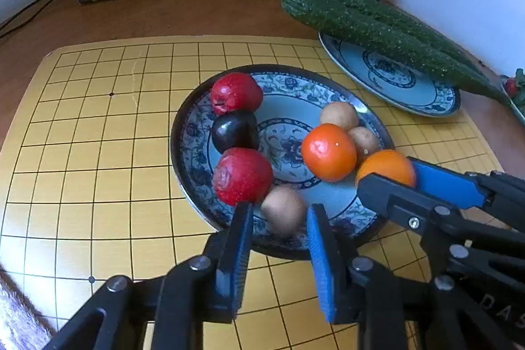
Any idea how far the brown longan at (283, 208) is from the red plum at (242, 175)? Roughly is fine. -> 25 millimetres
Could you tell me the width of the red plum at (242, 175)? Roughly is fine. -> Somewhere near 28 millimetres.
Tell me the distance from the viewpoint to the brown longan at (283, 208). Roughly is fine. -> The depth is 128 millimetres.
